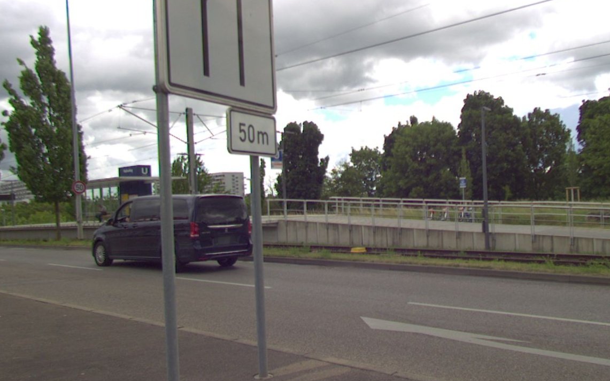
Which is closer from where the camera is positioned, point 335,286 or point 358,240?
point 335,286

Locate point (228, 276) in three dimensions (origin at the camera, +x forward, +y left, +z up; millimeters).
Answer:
(12077, 1678, -1873)

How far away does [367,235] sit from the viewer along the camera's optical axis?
20967mm

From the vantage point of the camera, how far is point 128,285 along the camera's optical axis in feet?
37.2

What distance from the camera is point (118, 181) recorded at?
1357 inches

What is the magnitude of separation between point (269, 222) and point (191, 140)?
2029 centimetres

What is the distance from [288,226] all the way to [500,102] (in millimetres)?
28852

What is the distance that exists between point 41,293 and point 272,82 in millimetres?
8254

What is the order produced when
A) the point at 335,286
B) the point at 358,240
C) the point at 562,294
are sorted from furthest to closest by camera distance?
the point at 358,240, the point at 335,286, the point at 562,294

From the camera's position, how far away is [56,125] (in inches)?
1063

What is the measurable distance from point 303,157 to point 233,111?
55.1m

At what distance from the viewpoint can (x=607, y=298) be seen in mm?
7734

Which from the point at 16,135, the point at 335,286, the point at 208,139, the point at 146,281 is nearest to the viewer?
the point at 335,286

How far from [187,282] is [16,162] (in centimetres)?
1896

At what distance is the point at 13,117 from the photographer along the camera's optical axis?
27336mm

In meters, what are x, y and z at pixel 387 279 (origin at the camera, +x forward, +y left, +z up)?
(10.84, -1.70, -1.78)

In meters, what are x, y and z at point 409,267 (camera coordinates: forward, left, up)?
(11.75, -2.35, -1.69)

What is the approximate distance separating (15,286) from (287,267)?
19.3 ft

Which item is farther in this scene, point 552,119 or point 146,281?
point 552,119

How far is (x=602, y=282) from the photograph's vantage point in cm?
907

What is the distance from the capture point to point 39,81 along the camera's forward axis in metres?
27.8

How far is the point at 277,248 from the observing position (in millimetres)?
13010

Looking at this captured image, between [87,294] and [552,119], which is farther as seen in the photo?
[552,119]
